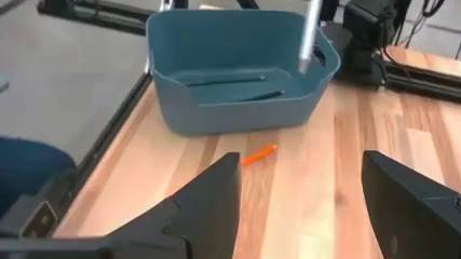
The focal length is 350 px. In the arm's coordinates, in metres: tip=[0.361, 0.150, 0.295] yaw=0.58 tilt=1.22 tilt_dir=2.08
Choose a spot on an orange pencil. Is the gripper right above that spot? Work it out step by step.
Orange pencil: pixel (263, 153)
Where the gripper would land: below the image
Gap right in the image ≈ 0.042 m
Gap up in the image ≈ 0.275 m
Image right, in the arm's axes = (cos(yaw), sin(yaw)) = (cos(0.58), sin(0.58)) = (0.836, 0.548)
Image up, in the arm's axes = (-sin(yaw), cos(yaw)) = (-0.548, 0.836)
Move = gap right · image right + gap up · image up = 0.042 · (0.836, 0.548) + 0.275 · (-0.548, 0.836) = (-0.116, 0.253) m
New position = tip + move = (0.361, 0.150) + (-0.116, 0.253) = (0.245, 0.403) m
Distance to move = √((-0.116)² + 0.253²) = 0.278 m
Lined up (within 0.02 m)? 0.278 ≥ 0.02, so no
